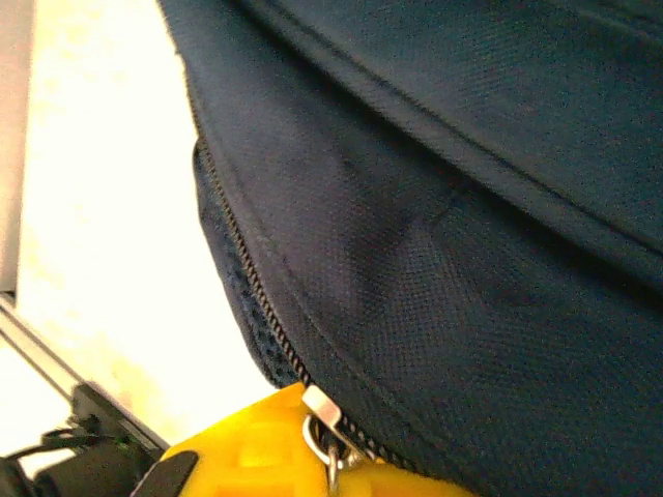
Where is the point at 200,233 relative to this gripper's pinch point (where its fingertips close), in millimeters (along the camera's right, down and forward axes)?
(-91, -49, 188)

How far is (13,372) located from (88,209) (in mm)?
267

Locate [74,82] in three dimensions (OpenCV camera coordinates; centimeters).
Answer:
(-23.5, -15.6, 36.7)

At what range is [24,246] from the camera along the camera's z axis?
0.45 metres

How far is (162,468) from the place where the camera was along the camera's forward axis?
2.30 inches

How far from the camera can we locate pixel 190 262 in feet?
0.95

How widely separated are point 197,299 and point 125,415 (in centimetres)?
14.3

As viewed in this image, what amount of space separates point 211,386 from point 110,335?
133 mm

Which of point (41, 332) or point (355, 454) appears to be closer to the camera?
point (355, 454)

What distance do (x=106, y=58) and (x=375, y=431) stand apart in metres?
0.38

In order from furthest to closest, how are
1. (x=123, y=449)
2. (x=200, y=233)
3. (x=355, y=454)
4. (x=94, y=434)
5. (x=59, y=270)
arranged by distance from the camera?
(x=59, y=270) → (x=94, y=434) → (x=123, y=449) → (x=200, y=233) → (x=355, y=454)

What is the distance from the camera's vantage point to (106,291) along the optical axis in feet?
1.16

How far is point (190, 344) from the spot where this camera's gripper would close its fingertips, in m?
0.23

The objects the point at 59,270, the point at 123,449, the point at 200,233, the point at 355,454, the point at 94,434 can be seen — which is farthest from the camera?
the point at 59,270

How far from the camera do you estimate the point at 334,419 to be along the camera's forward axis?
73mm

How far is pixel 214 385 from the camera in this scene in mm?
281

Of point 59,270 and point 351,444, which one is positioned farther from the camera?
point 59,270

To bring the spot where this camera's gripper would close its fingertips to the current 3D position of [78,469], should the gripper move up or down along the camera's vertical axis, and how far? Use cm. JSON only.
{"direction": "down", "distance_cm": 12.1}

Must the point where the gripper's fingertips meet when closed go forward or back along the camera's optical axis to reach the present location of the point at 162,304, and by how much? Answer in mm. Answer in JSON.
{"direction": "forward", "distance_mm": 217}

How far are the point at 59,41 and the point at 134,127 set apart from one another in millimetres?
153

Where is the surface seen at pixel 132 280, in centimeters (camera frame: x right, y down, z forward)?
(-16.3, 2.2, 33.1)

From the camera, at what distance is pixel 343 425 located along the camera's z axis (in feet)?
0.23

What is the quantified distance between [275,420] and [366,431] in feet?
0.06

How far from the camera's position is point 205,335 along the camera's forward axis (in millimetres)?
284

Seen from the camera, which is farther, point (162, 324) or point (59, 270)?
point (59, 270)

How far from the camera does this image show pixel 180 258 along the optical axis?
0.29 m

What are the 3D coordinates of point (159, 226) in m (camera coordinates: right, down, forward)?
(-0.131, -0.020, 0.307)
